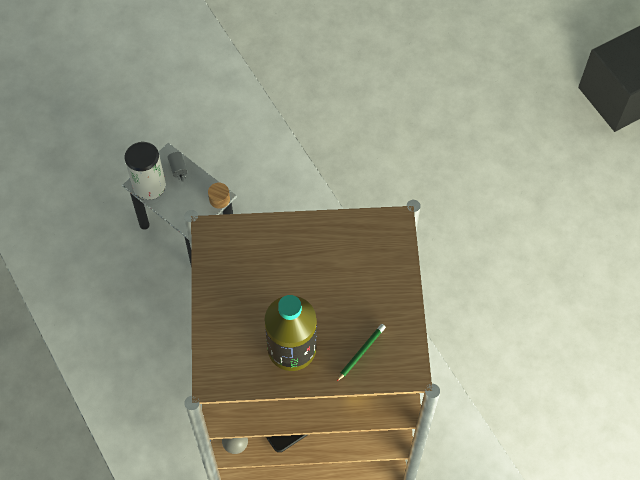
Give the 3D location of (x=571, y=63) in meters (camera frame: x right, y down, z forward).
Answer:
(0.815, -0.572, 3.754)

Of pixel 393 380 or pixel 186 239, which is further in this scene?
pixel 186 239

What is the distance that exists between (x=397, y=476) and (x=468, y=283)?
140.0cm

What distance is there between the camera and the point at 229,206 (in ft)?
7.711

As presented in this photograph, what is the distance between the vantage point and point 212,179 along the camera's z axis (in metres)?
2.338

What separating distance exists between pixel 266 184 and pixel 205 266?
2.770 feet

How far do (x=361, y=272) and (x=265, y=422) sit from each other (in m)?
0.280

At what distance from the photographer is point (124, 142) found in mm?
2576

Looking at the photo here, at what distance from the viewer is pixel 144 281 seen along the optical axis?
2423mm

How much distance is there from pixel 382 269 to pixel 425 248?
1.765 meters

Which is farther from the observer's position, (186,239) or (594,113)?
(594,113)

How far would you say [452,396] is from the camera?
2.311m

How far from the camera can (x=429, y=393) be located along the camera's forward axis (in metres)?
1.614

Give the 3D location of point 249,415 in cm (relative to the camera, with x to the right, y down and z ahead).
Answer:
(-10.8, 26.8, 177.0)

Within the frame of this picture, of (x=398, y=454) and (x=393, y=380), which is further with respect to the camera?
(x=398, y=454)

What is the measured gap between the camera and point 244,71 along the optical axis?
2.663 metres

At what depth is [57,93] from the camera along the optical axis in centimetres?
263.5

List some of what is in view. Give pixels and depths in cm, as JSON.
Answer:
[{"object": "pen", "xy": [361, 351], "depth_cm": 163.3}, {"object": "bottle", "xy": [291, 332], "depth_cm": 152.7}]
